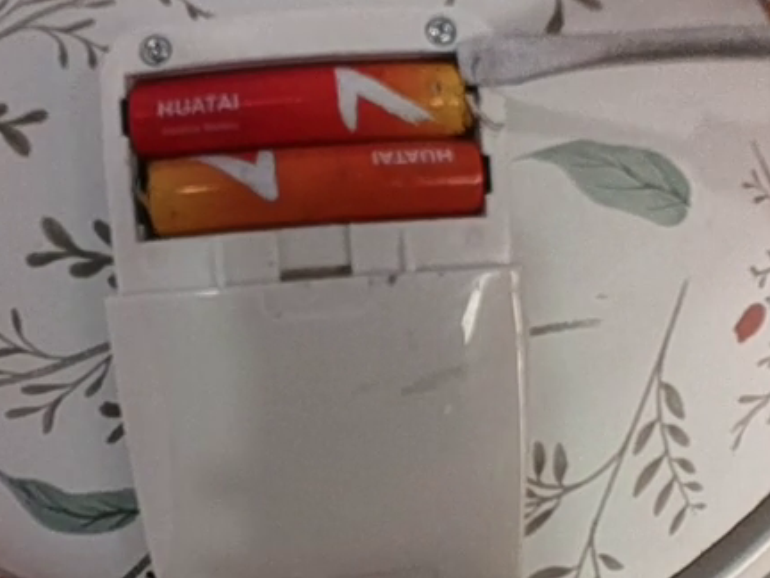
How long is the orange battery at (425, 179), as best you can tell?
It measures roughly 4.5 cm.

